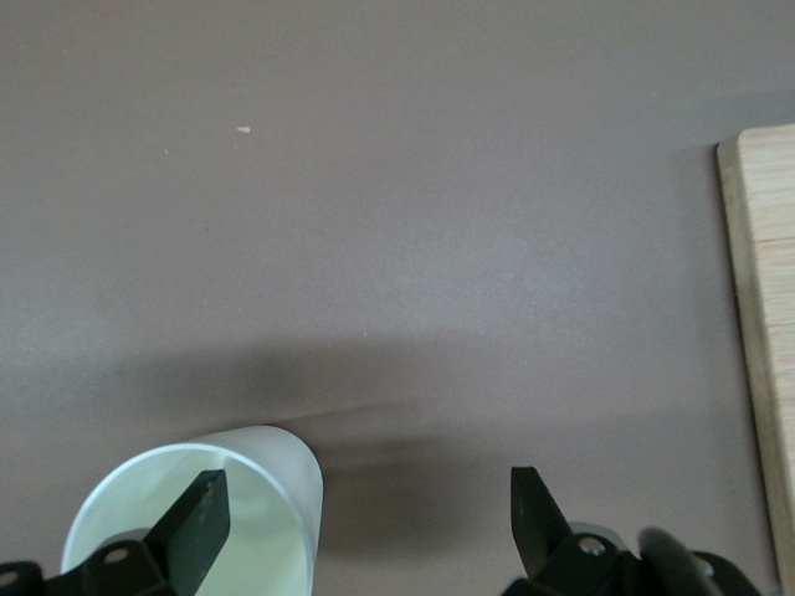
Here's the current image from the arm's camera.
In this picture, the wooden cutting board seen at (x=758, y=160) is positioned, with respect to the cup seen at (x=144, y=484), to the right.
In image terms, the vertical direction the cup seen at (x=144, y=484) must move to reach the wooden cutting board seen at (x=758, y=160) is up.
